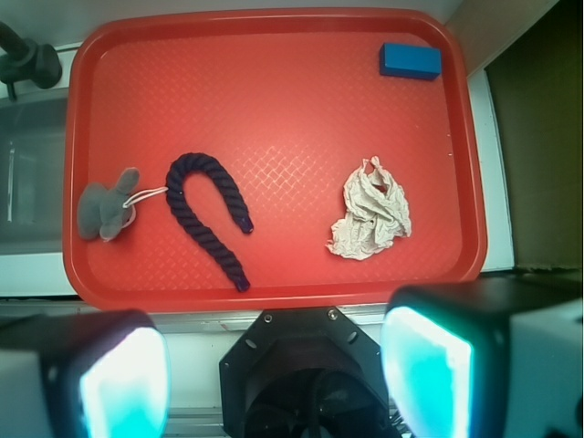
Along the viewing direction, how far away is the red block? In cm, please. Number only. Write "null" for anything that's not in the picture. null
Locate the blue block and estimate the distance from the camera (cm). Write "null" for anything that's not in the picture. [409, 61], 30.2 cm
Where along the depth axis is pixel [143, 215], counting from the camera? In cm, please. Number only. 29.1
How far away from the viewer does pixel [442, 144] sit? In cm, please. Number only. 30.5
